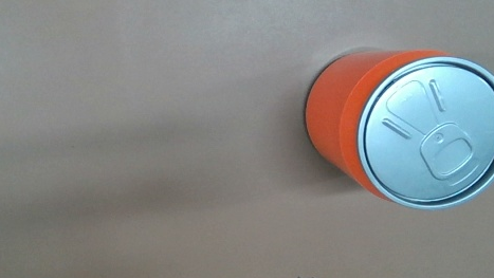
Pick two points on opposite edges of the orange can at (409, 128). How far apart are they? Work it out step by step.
Physical span ≈ 16.7 cm
Endpoints: (409, 51), (409, 206)
Apparent span = 206 - 51 = 155 px
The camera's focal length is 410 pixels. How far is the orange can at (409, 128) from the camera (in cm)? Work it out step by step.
Distance from the camera = focal length × physical span / apparent span = 410 × 16.7 / 155 = 44.2 cm
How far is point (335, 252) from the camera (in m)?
0.672
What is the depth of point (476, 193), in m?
0.432
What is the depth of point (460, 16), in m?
0.600
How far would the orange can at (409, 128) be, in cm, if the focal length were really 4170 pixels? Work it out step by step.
Distance from the camera = focal length × physical span / apparent span = 4170 × 16.7 / 155 = 449.3 cm
